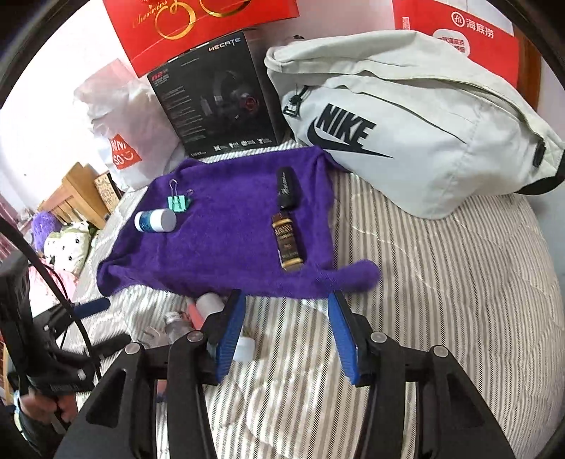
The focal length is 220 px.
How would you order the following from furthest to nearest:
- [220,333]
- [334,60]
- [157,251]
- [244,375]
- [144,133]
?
[144,133], [157,251], [334,60], [244,375], [220,333]

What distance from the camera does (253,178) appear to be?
0.333 m

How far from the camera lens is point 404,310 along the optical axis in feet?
0.586

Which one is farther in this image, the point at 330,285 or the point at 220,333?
the point at 330,285

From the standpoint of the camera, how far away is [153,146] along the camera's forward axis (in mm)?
364

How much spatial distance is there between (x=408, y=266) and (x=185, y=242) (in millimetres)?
289

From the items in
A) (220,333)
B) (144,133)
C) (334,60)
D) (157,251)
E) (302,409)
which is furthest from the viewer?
(144,133)

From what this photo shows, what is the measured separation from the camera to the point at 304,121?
0.296 m

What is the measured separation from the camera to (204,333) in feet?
0.253

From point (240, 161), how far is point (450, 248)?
32.0cm

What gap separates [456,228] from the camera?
0.691 ft

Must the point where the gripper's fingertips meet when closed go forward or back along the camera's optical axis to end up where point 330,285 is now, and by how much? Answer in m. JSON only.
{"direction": "forward", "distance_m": 0.046}

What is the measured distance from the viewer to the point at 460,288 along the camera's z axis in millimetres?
171

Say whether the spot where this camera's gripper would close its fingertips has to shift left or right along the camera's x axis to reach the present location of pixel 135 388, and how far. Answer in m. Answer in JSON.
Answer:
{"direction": "left", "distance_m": 0.050}

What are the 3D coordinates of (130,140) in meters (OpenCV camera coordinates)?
(-0.306, -0.194, 0.309)

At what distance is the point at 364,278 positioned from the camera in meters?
0.174

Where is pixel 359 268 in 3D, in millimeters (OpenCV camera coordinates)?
(61, 24, 175)

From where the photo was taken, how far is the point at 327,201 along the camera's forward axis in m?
0.236

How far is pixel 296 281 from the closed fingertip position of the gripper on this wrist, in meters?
0.053

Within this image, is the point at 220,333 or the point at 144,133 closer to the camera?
the point at 220,333

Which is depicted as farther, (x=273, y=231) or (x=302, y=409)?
(x=273, y=231)

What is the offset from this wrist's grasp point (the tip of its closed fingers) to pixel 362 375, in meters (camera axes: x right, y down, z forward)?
(0.025, 0.011, -0.067)

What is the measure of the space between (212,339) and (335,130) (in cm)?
26.7

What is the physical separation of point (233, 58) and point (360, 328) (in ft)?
1.253

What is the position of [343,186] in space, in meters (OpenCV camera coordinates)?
(0.079, -0.075, 0.291)

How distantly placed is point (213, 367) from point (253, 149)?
0.411 m

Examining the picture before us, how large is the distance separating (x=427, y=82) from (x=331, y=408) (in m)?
0.311
